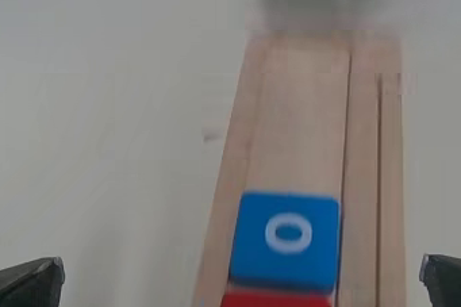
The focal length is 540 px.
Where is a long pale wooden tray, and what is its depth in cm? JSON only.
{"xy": [317, 122], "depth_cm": 19.0}
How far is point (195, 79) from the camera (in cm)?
21.6
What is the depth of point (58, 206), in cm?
18.8
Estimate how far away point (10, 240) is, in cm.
18.2
